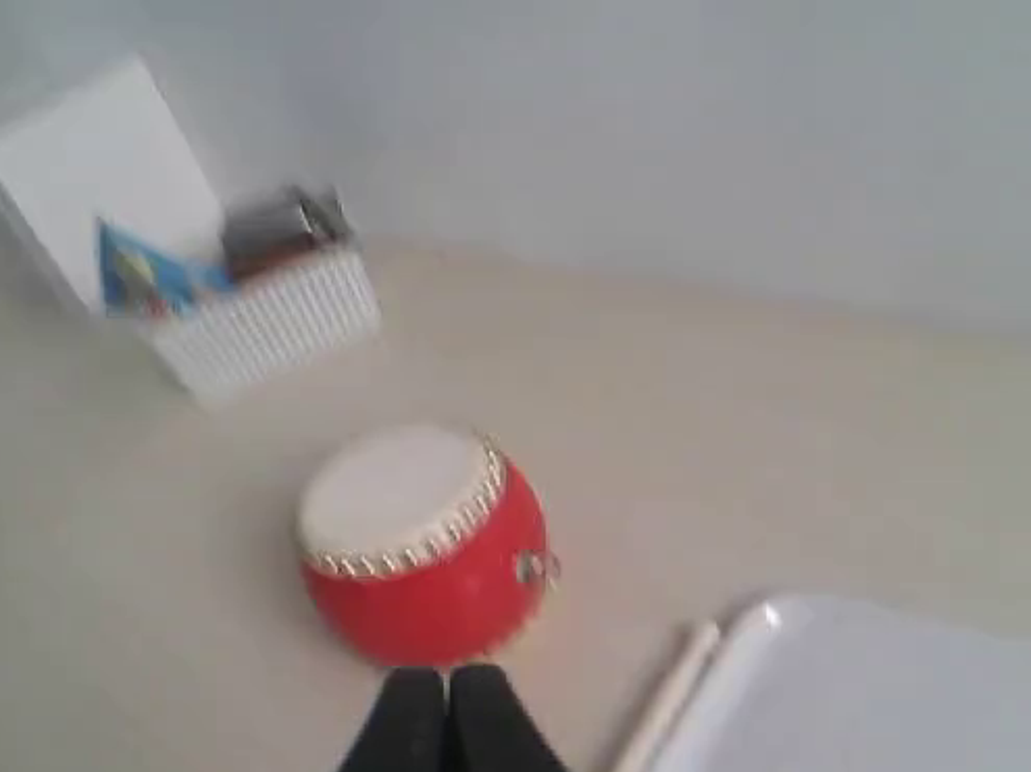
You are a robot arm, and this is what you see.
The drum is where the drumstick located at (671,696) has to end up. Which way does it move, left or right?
left
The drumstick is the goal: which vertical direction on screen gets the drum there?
down
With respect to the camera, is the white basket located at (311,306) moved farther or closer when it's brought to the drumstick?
closer
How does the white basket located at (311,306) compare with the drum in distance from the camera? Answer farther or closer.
farther
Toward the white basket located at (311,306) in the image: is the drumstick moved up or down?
up
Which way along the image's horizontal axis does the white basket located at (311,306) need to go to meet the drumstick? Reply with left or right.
right
